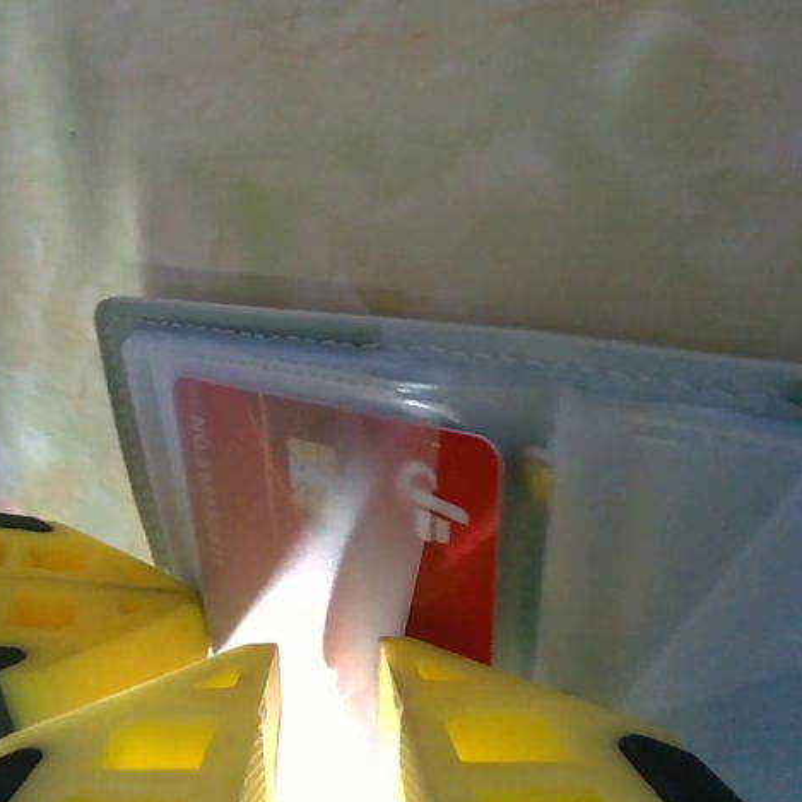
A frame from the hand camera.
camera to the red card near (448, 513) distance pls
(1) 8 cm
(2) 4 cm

1

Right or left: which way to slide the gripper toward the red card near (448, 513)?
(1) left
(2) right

2

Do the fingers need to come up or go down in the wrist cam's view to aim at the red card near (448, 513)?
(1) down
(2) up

2

